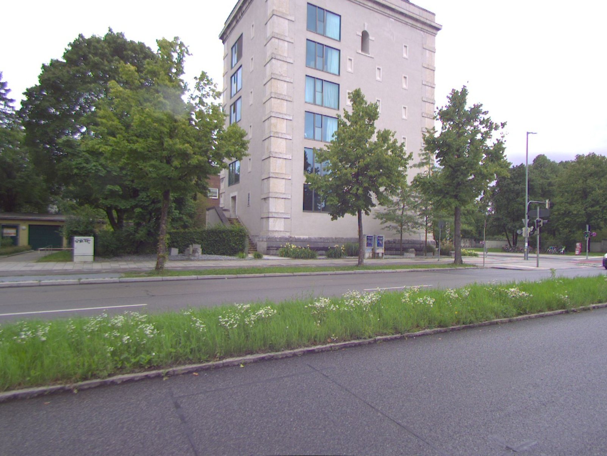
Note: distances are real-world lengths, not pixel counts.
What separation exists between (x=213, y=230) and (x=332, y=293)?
16.5 meters

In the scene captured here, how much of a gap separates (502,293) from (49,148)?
88.2 ft

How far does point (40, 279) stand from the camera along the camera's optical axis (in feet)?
40.5

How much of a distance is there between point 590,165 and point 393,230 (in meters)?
42.8

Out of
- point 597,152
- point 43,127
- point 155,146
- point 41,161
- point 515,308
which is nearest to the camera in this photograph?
point 515,308

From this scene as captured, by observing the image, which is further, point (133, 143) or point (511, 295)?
point (133, 143)

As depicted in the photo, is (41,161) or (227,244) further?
(41,161)

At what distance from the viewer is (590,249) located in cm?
5115

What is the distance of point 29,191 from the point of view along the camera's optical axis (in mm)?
36420

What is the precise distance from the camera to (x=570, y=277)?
9530mm

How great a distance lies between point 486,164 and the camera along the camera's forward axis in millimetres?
21441

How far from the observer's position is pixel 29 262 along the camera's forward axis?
16.1m

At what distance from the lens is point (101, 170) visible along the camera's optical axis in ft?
60.5

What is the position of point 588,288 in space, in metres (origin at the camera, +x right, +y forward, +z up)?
(6.57, 8.45, -1.33)

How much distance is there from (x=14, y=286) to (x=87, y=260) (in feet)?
22.3

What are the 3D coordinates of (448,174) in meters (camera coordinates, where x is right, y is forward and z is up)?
(9.20, 23.44, 3.21)

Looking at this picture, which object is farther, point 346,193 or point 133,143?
point 346,193

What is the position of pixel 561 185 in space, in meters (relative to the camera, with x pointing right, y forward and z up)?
(38.94, 55.53, 6.13)

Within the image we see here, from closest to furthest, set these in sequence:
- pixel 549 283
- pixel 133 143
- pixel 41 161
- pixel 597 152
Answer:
pixel 549 283
pixel 133 143
pixel 41 161
pixel 597 152

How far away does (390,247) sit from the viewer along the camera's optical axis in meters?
33.3

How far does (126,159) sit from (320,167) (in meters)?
8.68

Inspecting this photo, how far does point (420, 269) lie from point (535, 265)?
30.2 ft

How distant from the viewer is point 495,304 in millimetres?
6661
